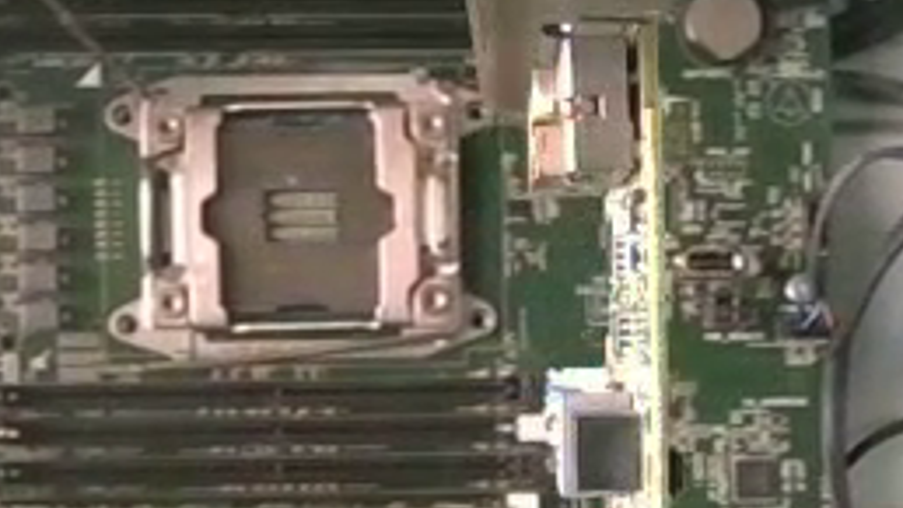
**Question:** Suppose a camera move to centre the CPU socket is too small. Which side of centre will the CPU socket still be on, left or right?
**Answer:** left

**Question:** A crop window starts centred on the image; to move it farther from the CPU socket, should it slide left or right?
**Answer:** right

